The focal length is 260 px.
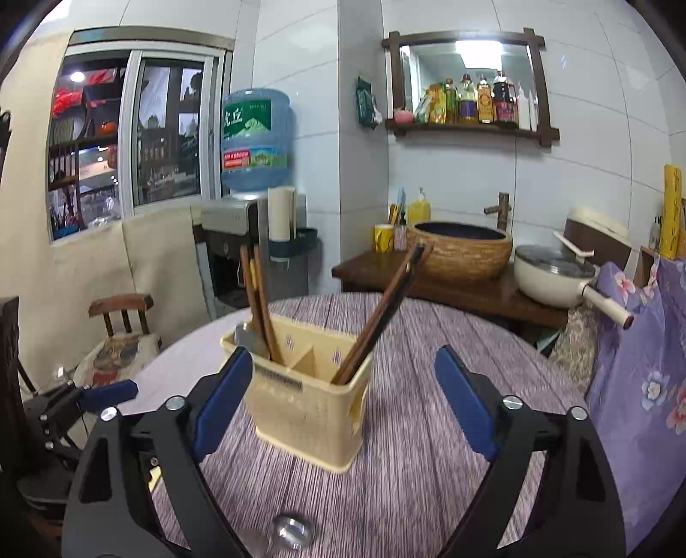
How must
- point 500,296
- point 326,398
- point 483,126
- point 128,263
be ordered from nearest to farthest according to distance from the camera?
point 326,398 → point 500,296 → point 128,263 → point 483,126

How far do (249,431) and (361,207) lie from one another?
90.6 cm

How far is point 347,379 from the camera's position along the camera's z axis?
0.748 feet

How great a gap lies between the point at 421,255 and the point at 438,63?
1206 millimetres

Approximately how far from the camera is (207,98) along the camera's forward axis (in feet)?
2.722

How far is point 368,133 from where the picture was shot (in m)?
0.974

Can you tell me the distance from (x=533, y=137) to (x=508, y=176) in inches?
8.42

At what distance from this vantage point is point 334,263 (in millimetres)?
1009

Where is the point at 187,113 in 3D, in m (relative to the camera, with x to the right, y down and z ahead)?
(-0.685, -0.717, 0.839)

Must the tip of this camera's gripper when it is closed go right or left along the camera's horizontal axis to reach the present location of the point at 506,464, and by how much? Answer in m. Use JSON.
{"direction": "right", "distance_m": 0.043}

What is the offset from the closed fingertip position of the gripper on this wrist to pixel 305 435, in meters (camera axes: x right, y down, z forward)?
(-0.041, 0.128, 0.107)

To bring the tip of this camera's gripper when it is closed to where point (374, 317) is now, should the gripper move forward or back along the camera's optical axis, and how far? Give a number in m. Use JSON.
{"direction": "forward", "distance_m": 0.095}

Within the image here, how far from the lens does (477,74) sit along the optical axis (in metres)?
0.778

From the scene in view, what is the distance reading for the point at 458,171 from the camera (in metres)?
0.999

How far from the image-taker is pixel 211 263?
0.991 metres

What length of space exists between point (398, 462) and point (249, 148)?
0.924 meters

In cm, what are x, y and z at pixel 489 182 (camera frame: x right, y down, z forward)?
(61.4, -39.8, 93.8)

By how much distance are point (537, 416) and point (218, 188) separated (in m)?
1.222

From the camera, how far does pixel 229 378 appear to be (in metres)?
0.091

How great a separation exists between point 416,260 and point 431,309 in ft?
1.472

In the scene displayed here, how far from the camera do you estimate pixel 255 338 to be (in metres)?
0.274

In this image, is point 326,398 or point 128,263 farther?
point 128,263

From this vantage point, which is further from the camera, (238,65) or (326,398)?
(238,65)

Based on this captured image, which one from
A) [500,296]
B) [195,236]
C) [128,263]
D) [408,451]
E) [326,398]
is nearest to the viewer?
[326,398]

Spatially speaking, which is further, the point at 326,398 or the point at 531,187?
the point at 531,187

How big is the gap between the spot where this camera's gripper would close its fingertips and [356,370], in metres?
0.110

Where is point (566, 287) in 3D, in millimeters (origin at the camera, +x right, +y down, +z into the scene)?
(583, 28, 510)
